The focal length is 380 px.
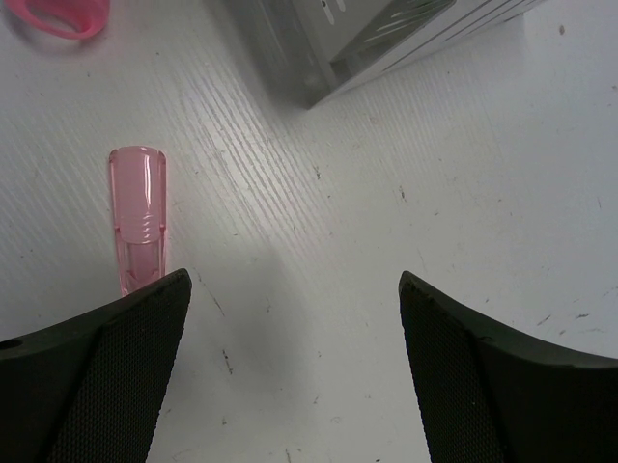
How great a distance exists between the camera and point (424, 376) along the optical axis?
116 mm

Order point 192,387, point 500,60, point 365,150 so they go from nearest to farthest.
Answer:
point 192,387
point 365,150
point 500,60

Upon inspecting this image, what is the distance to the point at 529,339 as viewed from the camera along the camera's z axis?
8.3 centimetres

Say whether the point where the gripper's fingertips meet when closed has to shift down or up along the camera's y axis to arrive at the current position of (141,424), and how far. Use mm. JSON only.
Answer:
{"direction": "down", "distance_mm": 37}

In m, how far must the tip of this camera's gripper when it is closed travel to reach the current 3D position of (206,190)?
0.092

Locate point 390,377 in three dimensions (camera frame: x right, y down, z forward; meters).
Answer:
(0.057, 0.098, 0.262)

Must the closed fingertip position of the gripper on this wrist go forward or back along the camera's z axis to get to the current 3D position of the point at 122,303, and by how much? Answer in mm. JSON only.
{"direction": "back", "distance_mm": 42}

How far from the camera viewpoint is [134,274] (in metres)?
0.198

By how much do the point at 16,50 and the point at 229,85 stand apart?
10.0cm

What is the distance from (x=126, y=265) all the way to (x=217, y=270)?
0.048 meters

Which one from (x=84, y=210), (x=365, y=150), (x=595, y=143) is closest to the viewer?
(x=84, y=210)

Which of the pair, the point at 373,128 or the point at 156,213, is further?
the point at 373,128

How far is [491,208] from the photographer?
0.917 feet

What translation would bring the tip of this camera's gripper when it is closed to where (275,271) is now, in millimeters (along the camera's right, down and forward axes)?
(-14, 4, 80)

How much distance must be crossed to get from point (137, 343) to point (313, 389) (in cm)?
16.3

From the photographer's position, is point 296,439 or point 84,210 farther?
point 296,439

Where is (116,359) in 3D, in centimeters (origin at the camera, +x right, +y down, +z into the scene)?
(-4.8, 3.0, 9.3)

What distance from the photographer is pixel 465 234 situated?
0.274 metres

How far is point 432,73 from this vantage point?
0.833ft

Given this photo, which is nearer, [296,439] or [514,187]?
[296,439]

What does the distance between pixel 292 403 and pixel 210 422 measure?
1.99 inches

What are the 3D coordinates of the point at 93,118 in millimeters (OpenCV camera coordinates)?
(-110, -61, 191)

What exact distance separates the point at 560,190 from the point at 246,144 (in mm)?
253

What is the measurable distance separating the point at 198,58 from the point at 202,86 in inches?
0.59

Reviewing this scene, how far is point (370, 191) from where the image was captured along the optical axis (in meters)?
0.246

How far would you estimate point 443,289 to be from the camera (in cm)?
27.1

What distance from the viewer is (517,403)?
2.56 inches
